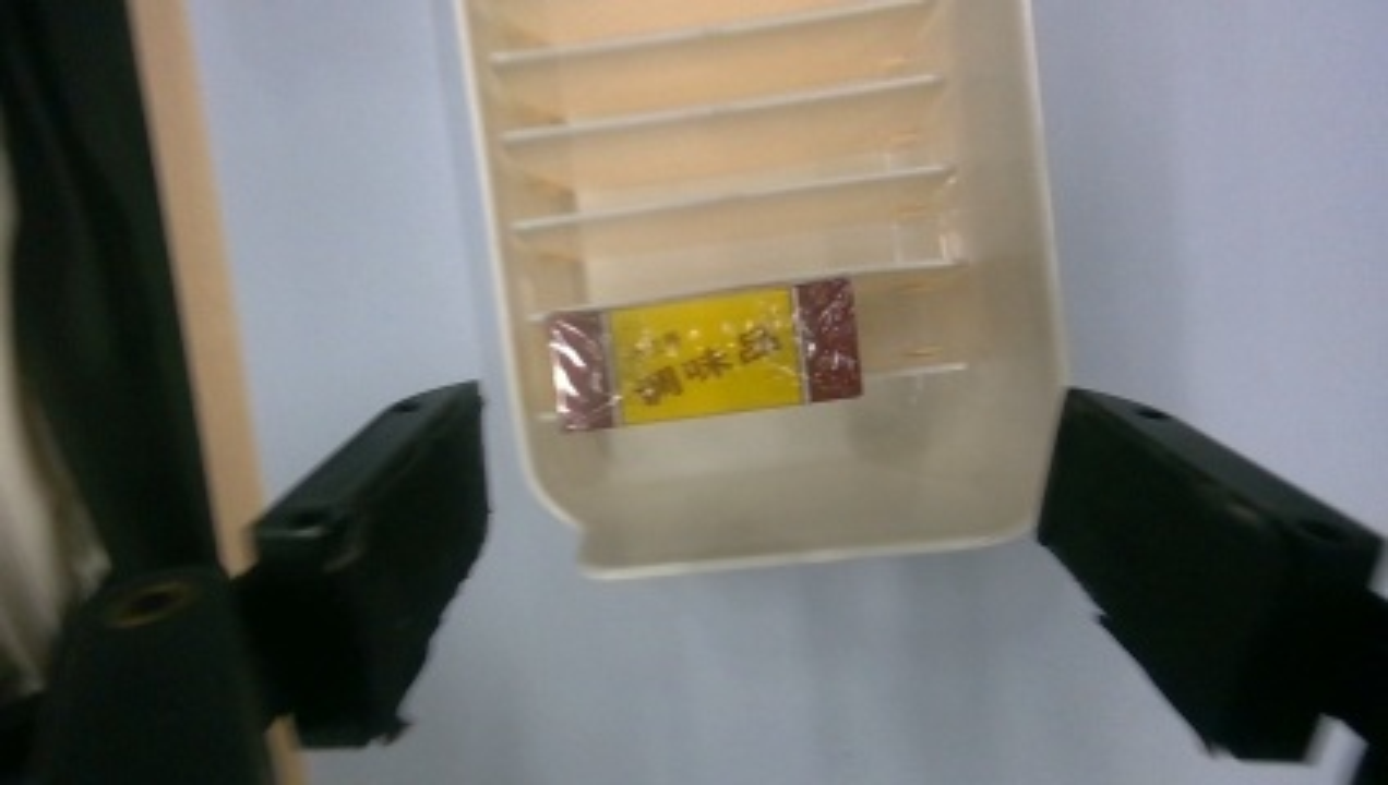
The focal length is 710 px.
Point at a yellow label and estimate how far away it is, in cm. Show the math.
Pixel: (705, 351)
Edges: (617, 368), (796, 344)
Apparent span = √((796 - 617)² + (368 - 344)²) = 181 px
Real span ≈ 3.4 cm
Depth = focal length × real span / apparent span = 710 × 3.4 / 181 = 13.3 cm
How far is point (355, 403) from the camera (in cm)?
26.7
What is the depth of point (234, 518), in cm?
28.9
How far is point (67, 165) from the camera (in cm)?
29.7
